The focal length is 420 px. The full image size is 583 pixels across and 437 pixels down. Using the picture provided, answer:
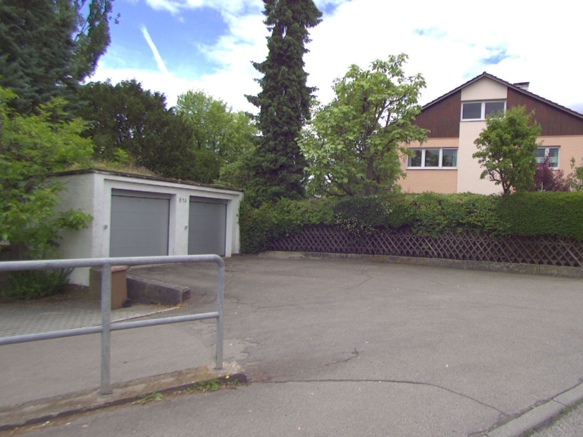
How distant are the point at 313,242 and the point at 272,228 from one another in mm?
1646

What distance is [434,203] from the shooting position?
41.2 feet

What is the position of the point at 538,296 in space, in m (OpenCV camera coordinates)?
(4.99, 1.52, 8.02)

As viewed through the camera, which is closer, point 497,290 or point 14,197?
point 497,290

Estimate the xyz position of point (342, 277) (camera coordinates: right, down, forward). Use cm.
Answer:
(134, 148, 1068)

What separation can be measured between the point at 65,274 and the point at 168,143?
567 inches

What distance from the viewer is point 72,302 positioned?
34.7 ft

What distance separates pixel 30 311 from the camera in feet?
32.6

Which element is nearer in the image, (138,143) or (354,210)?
(354,210)

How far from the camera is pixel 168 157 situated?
2514 centimetres

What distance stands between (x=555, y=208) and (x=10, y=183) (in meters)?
13.7

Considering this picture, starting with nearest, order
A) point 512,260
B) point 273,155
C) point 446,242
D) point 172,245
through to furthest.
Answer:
1. point 512,260
2. point 446,242
3. point 172,245
4. point 273,155

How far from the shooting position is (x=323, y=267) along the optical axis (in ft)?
41.2

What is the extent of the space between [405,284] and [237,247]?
8203 millimetres

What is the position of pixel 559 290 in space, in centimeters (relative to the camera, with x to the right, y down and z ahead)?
(580, 149, 853)

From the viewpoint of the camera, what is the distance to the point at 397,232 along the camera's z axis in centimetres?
1358

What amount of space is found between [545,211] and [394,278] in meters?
4.50

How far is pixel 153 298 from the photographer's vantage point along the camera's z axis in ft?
32.7

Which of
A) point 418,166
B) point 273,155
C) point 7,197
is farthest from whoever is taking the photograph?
point 418,166

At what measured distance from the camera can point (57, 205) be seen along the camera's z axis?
456 inches

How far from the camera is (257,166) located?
54.1ft

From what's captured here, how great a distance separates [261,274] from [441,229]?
224 inches

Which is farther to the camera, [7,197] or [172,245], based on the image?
[172,245]
